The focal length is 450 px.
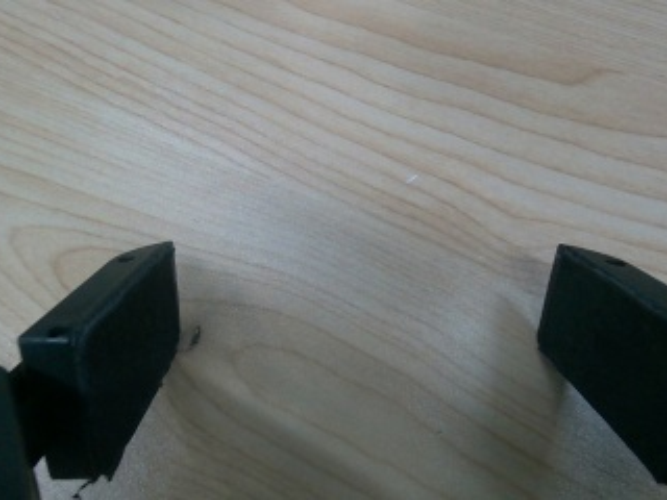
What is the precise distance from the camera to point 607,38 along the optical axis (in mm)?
153

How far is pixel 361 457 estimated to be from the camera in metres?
0.106

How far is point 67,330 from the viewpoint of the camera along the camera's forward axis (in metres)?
0.060

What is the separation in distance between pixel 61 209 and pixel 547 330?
0.130 meters

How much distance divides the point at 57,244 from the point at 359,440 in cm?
9.4

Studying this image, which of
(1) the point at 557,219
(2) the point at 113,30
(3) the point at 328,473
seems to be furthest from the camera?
(2) the point at 113,30

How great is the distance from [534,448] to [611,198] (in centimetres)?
7.2

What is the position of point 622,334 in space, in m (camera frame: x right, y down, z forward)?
(0.047, 0.014, 0.076)

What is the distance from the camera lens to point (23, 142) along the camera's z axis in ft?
0.428

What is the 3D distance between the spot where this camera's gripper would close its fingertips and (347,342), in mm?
17

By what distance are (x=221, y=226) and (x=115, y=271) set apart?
0.047 m

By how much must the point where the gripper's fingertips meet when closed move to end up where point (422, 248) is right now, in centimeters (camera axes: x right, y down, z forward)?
(2.0, -0.7, 1.0)

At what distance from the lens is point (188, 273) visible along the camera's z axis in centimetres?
11.9

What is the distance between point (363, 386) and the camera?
4.37 inches

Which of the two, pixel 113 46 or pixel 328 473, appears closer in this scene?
pixel 328 473

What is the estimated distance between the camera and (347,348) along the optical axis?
114 mm

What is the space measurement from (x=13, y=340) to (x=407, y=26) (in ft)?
0.493

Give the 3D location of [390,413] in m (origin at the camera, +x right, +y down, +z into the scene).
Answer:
(0.014, 0.039, 0.109)

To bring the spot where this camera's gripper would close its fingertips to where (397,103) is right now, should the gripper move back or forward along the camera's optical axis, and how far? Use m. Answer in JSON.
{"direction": "forward", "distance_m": 0.025}

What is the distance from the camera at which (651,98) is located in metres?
0.143

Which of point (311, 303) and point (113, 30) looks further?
point (113, 30)

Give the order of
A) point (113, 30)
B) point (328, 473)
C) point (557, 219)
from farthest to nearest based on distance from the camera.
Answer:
point (113, 30) > point (557, 219) > point (328, 473)

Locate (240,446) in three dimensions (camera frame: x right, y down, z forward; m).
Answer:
(-0.022, 0.047, 0.106)

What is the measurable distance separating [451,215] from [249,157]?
0.060 meters

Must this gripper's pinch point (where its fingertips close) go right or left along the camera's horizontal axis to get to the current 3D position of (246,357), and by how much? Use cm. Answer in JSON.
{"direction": "left", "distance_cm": 2.6}

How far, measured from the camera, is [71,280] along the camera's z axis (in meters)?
0.117
